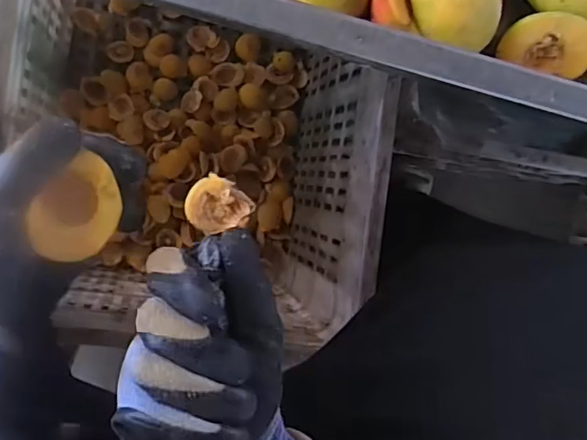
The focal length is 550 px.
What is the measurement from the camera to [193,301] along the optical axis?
0.258 meters

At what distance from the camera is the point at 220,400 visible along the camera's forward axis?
0.263 m

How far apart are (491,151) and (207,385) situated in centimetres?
41.0

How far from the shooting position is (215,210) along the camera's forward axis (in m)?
0.297

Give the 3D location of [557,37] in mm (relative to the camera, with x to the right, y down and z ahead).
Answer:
(162, -116, 365)

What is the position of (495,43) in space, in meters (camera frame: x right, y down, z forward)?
(0.133, -0.120, 0.386)

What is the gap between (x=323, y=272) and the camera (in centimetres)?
61.2

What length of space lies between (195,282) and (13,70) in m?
0.314

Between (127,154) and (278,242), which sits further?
(278,242)

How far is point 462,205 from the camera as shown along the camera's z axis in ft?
2.941

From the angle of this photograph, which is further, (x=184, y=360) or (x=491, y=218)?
(x=491, y=218)

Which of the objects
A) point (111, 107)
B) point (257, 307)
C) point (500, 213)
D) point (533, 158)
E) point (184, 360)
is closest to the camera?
point (184, 360)

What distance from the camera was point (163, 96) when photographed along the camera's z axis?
721mm

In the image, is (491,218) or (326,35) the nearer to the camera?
(326,35)

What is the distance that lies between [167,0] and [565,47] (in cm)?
25.9

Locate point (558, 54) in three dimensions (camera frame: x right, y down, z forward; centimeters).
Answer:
(16.8, -11.0, 37.9)

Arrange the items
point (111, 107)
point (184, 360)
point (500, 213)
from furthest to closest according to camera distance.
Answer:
point (500, 213)
point (111, 107)
point (184, 360)

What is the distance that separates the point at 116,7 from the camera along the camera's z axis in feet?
2.272

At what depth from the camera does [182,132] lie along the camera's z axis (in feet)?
2.311

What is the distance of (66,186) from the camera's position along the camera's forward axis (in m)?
0.263

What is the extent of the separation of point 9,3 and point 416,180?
58.0 centimetres

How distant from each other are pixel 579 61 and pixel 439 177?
0.497m

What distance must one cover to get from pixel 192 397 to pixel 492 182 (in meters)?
0.724
